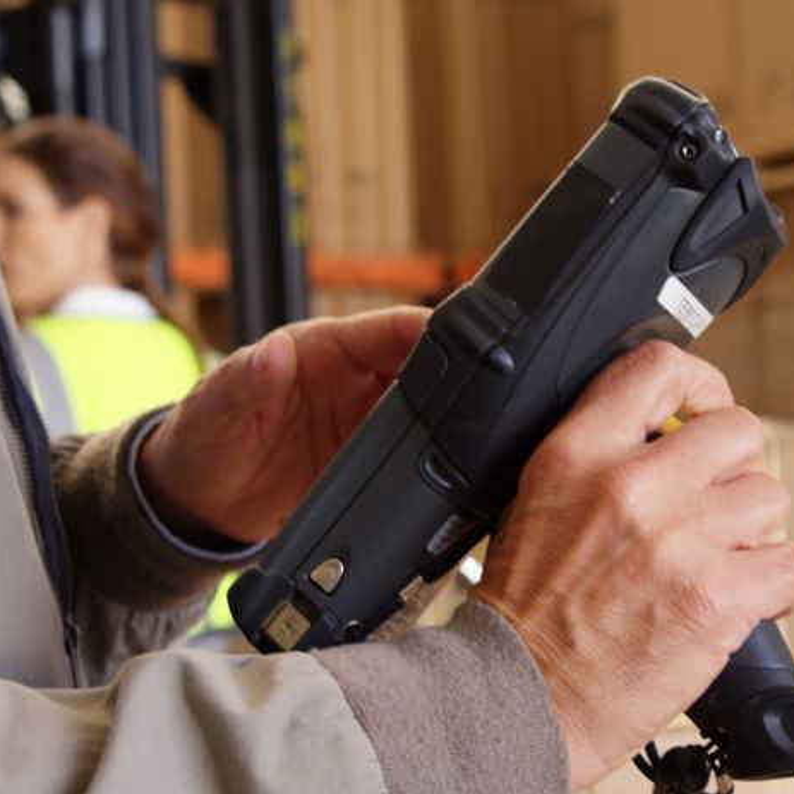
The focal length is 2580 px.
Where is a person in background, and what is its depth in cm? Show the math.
Pixel: (91, 287)
Edge pixels: (38, 120), (201, 638)
Apparent size = √((201 − 38)² + (638 − 120)²) = 543 px
Actual size ≈ 70.2 cm
Distance from the camera = focal length × actual size / apparent size = 2580 × 70.2 / 543 = 333.5 cm
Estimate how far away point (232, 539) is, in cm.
174.6
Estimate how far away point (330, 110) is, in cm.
523.5
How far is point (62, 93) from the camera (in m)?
3.573
